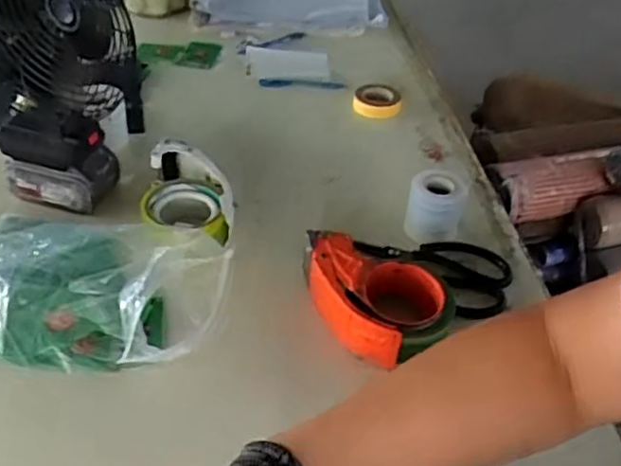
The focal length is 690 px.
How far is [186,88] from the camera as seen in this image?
959 mm

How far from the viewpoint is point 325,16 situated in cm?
103.4

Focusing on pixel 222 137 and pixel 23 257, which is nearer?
pixel 23 257

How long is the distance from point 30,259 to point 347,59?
0.550m

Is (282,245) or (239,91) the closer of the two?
(282,245)

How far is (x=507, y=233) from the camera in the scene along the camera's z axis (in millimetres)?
754

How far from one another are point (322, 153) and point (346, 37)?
23.6 cm

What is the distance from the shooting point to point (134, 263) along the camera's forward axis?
644 mm

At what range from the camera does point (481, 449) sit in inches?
17.21

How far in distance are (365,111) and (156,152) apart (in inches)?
11.40

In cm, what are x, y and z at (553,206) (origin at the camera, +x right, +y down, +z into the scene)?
(36.0, -3.9, 101.3)

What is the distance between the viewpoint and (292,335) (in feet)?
2.259

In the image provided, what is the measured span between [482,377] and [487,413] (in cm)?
2.3

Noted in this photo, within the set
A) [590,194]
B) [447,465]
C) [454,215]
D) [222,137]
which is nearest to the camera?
[447,465]

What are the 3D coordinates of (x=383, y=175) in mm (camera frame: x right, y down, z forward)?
(89, -69, 830)

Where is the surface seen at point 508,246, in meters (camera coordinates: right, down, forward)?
(0.216, 0.015, 0.747)

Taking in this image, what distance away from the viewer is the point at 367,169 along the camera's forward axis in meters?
0.847

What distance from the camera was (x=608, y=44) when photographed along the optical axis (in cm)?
154.2

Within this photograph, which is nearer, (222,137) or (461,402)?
(461,402)

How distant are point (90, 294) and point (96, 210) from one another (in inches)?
6.99

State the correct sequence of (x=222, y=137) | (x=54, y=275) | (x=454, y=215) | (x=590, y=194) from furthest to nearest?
(x=590, y=194), (x=222, y=137), (x=454, y=215), (x=54, y=275)

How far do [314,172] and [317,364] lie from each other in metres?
0.260

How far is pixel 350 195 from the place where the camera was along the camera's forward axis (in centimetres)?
80.9
